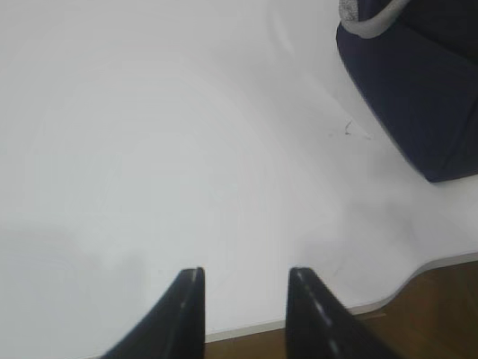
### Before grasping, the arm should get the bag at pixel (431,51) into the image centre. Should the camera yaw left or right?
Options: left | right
right

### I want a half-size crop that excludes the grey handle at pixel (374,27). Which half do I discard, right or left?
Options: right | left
right

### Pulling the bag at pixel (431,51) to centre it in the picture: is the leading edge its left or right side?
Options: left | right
left

